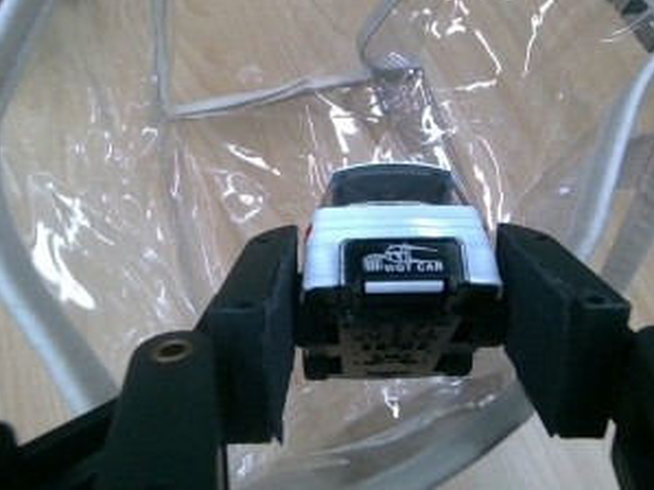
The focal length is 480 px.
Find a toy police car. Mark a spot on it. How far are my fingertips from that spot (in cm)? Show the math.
Where the fingertips would meet: pixel (395, 263), depth ≈ 11.2 cm
Toy police car: pixel (399, 316), depth ≈ 9.2 cm
Ahead = object depth - fingertip depth = 9.2 - 11.2 = -2.0 cm
Right of the fingertips ≈ -0.1 cm
Down from the fingertips ≈ 0.9 cm
Straight-line distance = √(ahead² + right² + down²) = √((-2.0)² + (-0.1)² + 0.9²) = 2.2 cm
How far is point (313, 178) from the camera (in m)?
0.314
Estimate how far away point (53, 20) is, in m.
0.342
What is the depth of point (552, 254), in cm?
8.9
